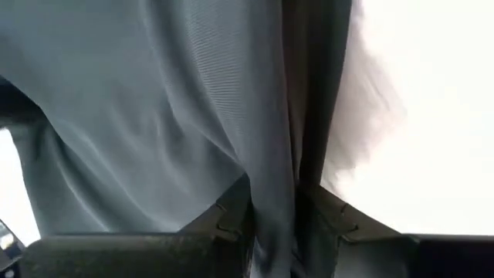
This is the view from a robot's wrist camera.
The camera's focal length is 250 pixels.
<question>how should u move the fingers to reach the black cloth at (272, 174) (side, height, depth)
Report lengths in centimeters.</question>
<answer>It needs 0.2 cm left, 1.5 cm up and 2.0 cm back.</answer>
